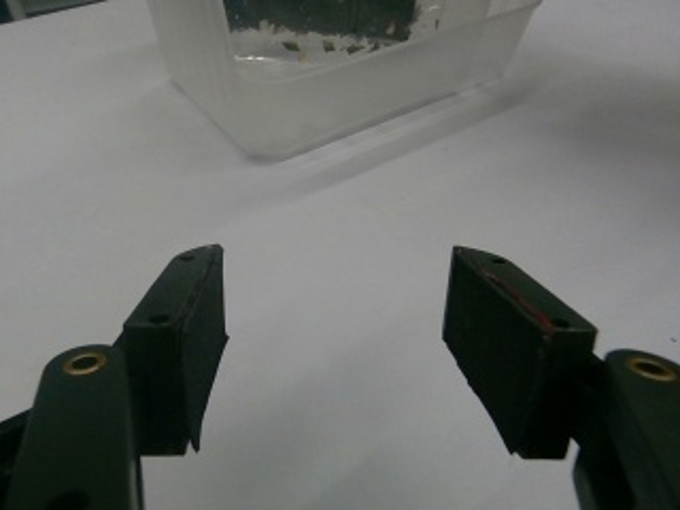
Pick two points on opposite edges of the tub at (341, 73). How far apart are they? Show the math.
Physical span ≈ 21.2 cm
Edge pixels: (173, 79), (489, 79)
Span in the image = 489 − 173 = 316 px
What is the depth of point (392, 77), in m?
0.258
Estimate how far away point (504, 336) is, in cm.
8.0
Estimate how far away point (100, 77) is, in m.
0.314
